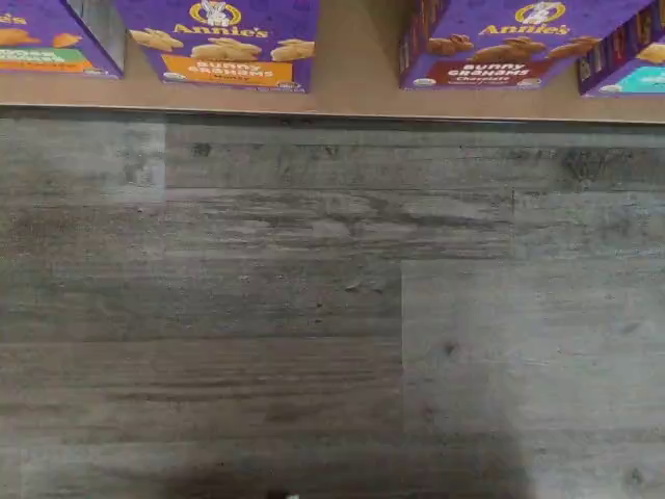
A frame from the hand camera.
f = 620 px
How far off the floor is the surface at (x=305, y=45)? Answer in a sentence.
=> Its height is 19.2 centimetres.
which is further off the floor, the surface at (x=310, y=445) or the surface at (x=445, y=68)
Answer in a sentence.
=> It's the surface at (x=445, y=68).
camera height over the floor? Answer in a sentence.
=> It's 66.2 centimetres up.
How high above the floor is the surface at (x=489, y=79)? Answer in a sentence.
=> Its height is 10.6 centimetres.
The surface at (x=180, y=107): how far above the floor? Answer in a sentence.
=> It's 6.7 centimetres up.
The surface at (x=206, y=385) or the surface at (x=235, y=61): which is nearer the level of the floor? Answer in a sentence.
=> The surface at (x=206, y=385) is lower.
